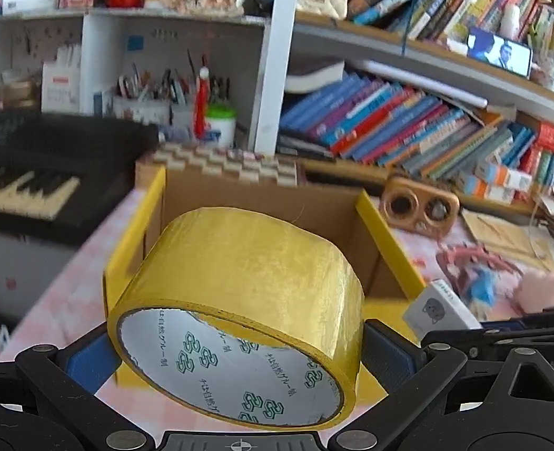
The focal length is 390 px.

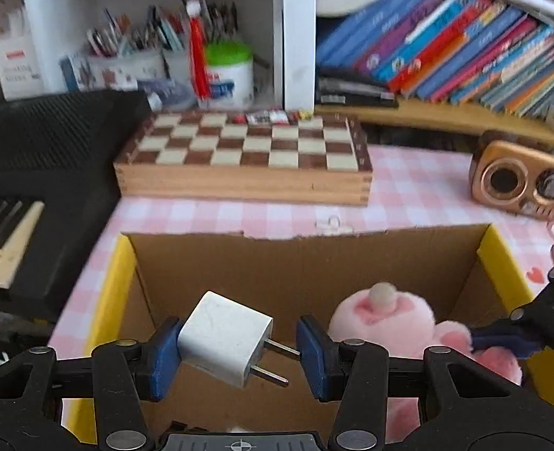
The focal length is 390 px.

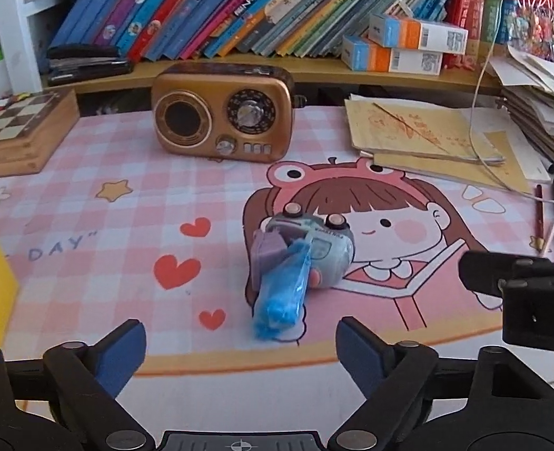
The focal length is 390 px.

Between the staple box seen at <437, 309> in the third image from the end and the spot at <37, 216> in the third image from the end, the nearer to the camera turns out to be the staple box seen at <437, 309> in the third image from the end.
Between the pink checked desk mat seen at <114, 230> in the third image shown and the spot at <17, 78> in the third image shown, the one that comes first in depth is the pink checked desk mat seen at <114, 230> in the third image shown.
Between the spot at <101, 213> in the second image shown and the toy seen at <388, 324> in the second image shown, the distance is 34.9 centimetres.
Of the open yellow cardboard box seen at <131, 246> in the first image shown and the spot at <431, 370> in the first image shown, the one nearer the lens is the spot at <431, 370> in the first image shown.
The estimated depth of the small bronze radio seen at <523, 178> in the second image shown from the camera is 40.0 centimetres.
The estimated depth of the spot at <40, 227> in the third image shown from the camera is 30.4 centimetres.
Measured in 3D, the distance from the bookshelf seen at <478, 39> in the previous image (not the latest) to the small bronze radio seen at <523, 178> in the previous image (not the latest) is 26.3 centimetres.
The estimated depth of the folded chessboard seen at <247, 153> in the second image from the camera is 43.4 centimetres.
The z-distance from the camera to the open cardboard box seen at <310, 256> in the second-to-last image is 24.0 centimetres.
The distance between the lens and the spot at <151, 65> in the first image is 94.7 centimetres.
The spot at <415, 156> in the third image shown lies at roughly 40.3 centimetres from the camera.
